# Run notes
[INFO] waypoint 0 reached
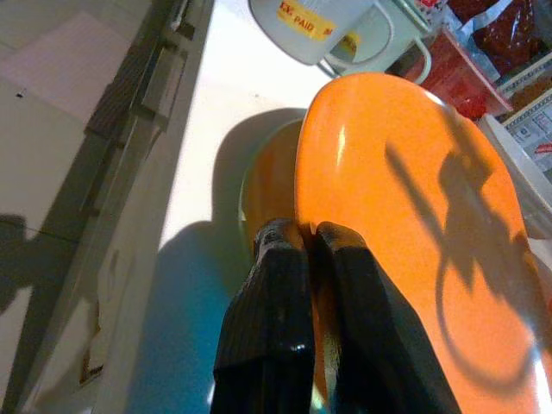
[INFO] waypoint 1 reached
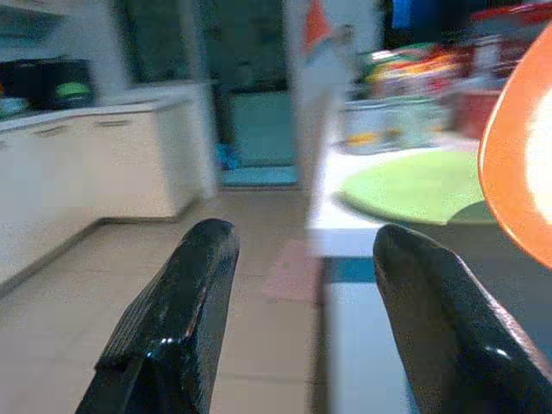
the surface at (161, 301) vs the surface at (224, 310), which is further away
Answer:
the surface at (224, 310)
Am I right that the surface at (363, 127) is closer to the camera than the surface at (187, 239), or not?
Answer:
nope
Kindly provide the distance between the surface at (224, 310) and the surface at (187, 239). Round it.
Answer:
0.02 m
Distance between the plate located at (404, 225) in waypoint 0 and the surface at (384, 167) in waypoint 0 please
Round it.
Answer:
0.03 m
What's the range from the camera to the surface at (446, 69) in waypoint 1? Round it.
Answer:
0.66 m
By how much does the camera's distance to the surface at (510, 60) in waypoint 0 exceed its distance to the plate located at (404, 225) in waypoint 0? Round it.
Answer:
0.32 m
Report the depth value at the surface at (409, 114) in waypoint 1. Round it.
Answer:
0.56 m
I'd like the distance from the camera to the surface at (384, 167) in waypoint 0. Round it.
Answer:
0.16 m
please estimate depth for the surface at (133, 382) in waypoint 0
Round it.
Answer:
0.10 m
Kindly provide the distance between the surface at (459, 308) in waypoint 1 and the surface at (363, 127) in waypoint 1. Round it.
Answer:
0.52 m
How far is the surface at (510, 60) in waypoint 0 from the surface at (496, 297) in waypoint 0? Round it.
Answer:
0.44 m
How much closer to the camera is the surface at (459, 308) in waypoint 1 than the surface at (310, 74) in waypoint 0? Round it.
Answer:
0.23 m
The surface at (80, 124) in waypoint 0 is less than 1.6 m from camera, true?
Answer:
yep
